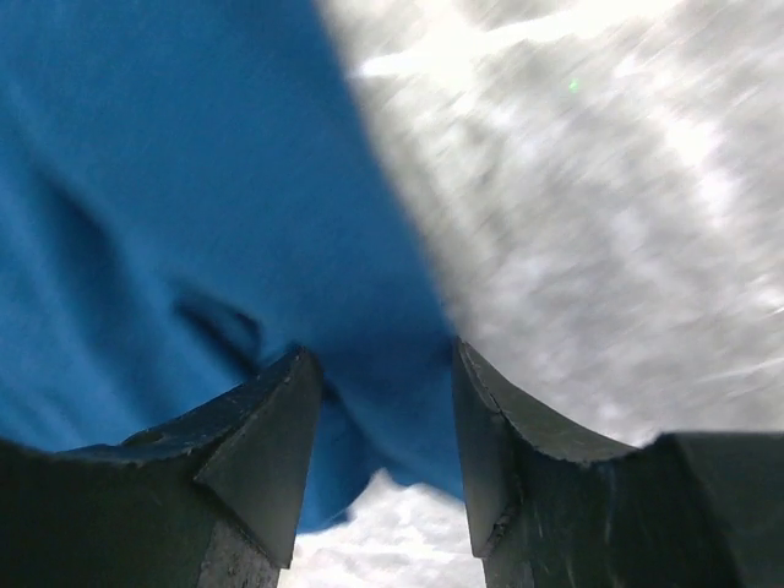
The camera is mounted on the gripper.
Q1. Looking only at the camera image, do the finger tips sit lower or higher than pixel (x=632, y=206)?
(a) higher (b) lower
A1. b

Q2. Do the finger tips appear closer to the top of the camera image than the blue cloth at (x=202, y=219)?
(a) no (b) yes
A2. a

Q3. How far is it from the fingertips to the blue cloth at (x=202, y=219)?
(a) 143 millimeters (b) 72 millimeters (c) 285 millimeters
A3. b

